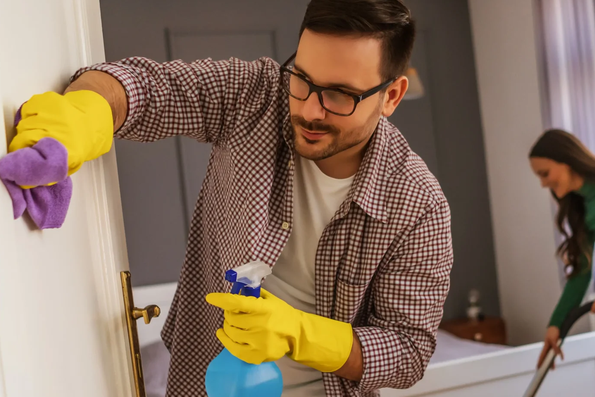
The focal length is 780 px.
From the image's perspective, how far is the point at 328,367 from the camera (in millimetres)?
1256

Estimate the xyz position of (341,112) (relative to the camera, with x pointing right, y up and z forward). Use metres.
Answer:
(0.07, 0.14, 1.29)

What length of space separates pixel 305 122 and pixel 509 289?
3.97 meters

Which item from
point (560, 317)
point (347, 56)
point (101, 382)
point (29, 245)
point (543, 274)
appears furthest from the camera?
point (543, 274)

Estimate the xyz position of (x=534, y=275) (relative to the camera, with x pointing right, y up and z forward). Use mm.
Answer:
(1459, -472, 4687)

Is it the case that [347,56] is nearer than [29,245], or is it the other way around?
[29,245]

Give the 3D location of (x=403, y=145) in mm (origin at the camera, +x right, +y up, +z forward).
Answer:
(205, 102, 1498)

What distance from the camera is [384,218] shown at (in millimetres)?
1355

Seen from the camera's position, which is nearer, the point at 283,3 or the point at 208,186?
the point at 208,186

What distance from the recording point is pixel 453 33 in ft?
16.6

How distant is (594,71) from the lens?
4.04 metres

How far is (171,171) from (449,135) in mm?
1781

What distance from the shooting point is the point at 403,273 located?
4.60 feet

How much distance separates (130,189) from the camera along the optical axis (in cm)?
434

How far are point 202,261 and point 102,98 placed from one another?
20.1 inches

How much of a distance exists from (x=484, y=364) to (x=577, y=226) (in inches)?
24.8

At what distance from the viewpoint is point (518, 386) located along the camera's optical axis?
300 cm

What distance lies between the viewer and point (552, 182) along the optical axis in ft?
9.14

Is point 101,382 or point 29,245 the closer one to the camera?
point 29,245

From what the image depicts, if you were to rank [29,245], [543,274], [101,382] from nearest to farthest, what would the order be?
[29,245], [101,382], [543,274]

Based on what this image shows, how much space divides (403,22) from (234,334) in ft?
2.04

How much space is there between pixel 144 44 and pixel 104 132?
3548mm

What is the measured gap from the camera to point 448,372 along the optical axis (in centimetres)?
284
